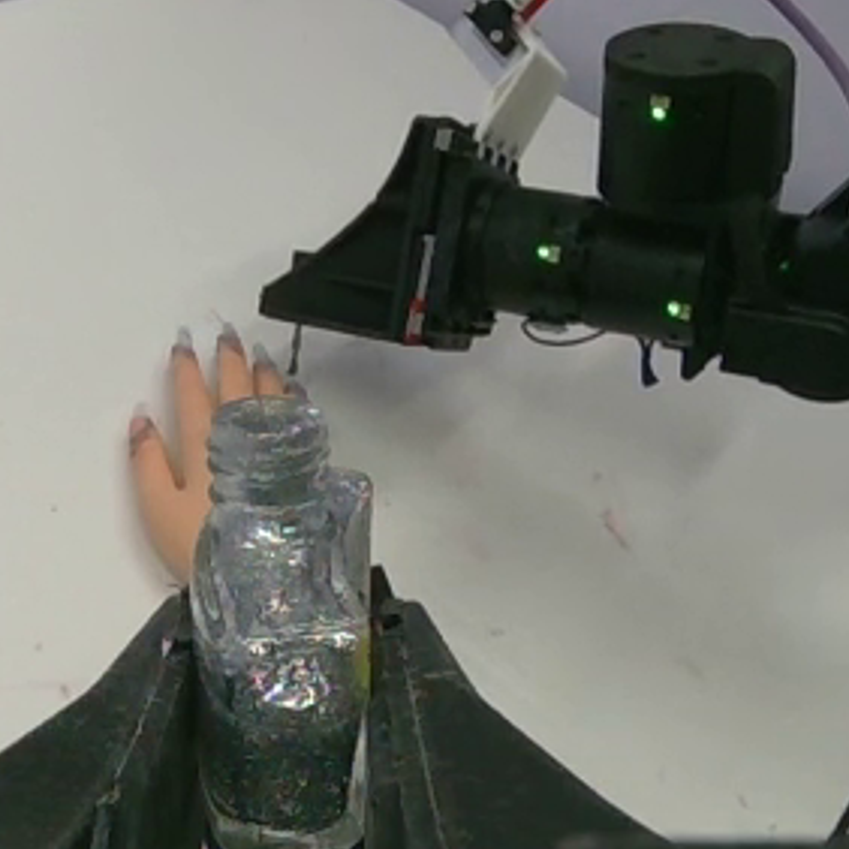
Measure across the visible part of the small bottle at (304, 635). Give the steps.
True size ≈ 1.8 cm
Opposite edges: (197, 635), (368, 635)
Apparent size = 368 - 197 = 171 px
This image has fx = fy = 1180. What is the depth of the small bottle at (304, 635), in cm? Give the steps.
Depth = focal length * true size / apparent size = 1180 * 1.8 / 171 = 12.4 cm
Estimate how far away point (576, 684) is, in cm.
51.6
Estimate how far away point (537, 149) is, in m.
0.818
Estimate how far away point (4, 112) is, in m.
0.713
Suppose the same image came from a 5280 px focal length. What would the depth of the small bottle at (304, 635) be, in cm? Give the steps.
Depth = focal length * true size / apparent size = 5280 * 1.8 / 171 = 55.6 cm
